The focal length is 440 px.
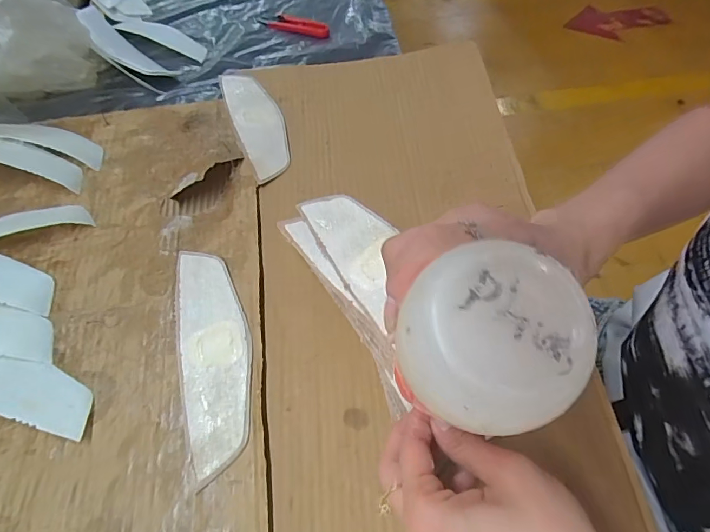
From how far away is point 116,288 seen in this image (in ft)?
1.148

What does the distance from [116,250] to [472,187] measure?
1.038 feet

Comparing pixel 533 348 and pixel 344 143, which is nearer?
pixel 533 348

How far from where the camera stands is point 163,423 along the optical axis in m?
0.292

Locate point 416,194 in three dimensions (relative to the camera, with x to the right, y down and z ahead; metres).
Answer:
(0.056, -0.064, 0.394)

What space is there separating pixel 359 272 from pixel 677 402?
19.2 centimetres

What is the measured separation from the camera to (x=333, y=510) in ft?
0.867

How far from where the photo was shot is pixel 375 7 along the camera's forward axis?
0.561 meters

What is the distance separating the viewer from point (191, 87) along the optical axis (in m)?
0.493

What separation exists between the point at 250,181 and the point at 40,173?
7.49 inches

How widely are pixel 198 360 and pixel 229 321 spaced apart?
1.36 inches

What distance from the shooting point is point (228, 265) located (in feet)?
1.172

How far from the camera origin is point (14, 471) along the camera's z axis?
0.919 ft

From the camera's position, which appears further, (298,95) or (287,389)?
(298,95)

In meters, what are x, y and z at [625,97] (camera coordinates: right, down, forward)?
(0.901, -0.563, 1.451)

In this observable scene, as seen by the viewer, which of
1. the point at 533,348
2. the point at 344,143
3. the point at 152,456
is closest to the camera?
the point at 533,348

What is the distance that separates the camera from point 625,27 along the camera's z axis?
5.779 feet

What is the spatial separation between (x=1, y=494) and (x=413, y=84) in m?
0.480

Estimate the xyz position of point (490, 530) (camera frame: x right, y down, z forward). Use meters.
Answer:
(0.057, 0.112, 0.185)

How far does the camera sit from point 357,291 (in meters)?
0.283

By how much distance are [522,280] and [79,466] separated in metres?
0.297

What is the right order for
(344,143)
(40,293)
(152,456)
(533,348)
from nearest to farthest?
1. (533,348)
2. (152,456)
3. (40,293)
4. (344,143)

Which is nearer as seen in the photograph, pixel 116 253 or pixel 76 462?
pixel 76 462
